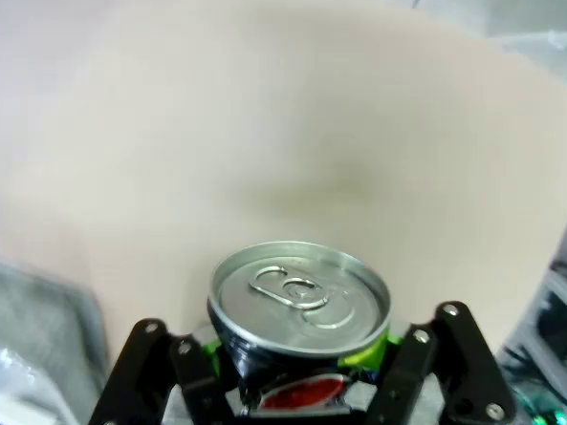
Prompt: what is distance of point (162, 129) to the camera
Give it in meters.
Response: 0.239 m.

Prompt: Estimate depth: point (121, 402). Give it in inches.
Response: 3.1 in.

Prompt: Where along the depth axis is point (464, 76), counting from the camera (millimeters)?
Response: 216 mm.

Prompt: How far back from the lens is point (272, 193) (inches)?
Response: 10.1 in.

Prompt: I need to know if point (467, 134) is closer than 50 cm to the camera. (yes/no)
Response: Yes.

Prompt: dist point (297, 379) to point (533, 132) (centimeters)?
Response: 25.9 cm.

